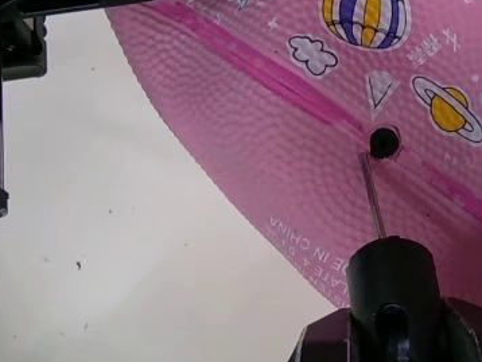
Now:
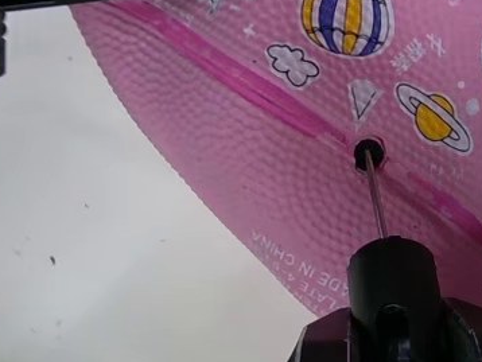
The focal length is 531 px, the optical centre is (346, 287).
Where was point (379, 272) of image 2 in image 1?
on the gripper
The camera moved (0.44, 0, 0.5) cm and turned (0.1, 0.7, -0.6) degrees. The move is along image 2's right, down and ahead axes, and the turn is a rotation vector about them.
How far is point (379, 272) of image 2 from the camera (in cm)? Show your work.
In image 1: it moves with the camera, so can't triangulate
Depth by eye ≈ 9.5 cm
